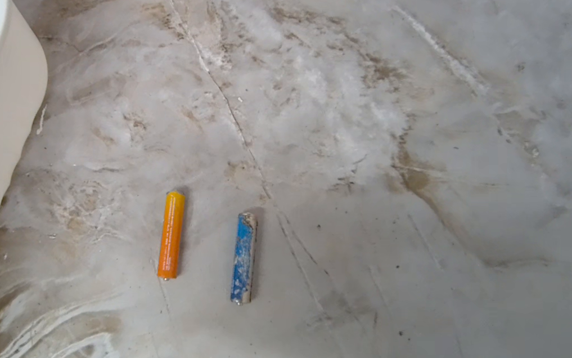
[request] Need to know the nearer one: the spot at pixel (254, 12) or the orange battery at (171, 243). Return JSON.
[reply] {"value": "orange battery at (171, 243)"}
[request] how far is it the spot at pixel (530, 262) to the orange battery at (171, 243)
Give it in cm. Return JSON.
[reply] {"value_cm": 18.2}
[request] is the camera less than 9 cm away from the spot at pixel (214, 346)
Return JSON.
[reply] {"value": false}
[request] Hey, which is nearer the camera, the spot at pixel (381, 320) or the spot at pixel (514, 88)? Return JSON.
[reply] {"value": "spot at pixel (381, 320)"}
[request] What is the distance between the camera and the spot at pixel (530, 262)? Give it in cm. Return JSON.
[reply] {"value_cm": 21.8}
